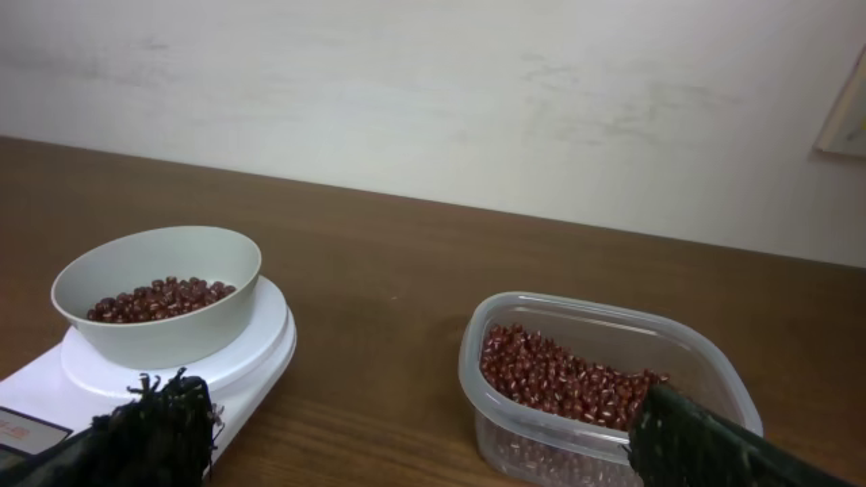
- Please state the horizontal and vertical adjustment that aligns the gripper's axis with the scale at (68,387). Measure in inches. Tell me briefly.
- You'd move 9.0 inches to the left and 4.9 inches down.
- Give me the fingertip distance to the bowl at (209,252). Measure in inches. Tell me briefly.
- Close to 11.9 inches.
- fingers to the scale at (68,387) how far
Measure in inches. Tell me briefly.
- I'd put it at 11.6 inches.
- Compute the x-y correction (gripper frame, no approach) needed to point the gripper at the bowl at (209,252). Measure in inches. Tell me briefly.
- Move 6.8 inches to the left and 3.0 inches down.
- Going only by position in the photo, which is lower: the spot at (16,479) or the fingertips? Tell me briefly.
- The spot at (16,479) is lower in the photo.
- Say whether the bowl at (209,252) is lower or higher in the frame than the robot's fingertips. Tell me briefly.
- In the frame, the bowl at (209,252) appears higher than the robot's fingertips.
